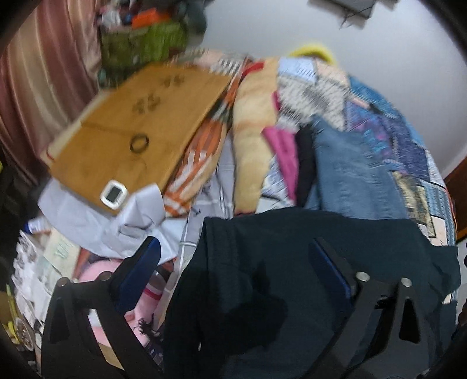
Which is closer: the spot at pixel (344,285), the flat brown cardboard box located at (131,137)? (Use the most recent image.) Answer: spot at pixel (344,285)
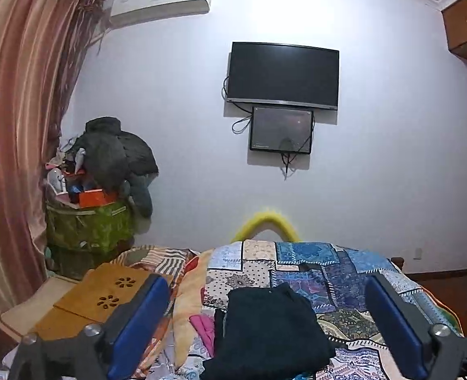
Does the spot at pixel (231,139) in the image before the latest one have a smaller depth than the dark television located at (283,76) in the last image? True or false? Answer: true
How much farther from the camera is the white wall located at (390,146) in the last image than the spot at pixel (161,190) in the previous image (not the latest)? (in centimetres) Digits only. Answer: 126.3
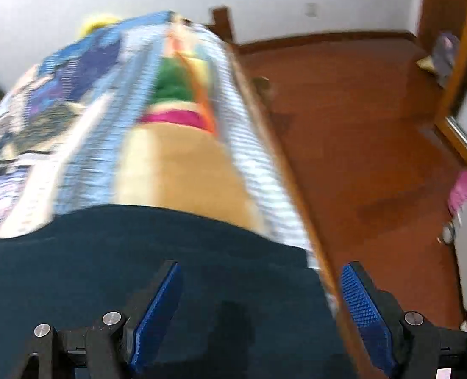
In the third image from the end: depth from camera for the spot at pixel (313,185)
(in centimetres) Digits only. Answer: 26.1
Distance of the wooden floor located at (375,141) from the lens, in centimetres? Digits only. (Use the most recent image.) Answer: 90.2
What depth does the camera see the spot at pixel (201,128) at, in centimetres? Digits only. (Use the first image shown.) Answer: 39.6
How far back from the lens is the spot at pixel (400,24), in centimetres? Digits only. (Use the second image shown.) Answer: 136.8
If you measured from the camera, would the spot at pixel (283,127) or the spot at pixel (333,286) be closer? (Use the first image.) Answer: spot at pixel (333,286)
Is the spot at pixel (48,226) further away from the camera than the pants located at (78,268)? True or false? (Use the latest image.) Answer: true
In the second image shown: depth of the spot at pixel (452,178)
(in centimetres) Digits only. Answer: 149.0
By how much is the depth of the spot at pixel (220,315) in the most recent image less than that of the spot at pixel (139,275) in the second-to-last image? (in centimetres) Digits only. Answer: 74.8
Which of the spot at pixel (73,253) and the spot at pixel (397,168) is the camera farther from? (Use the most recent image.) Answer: spot at pixel (397,168)
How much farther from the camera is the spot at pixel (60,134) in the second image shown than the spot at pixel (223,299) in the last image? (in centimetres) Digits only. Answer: 152.9
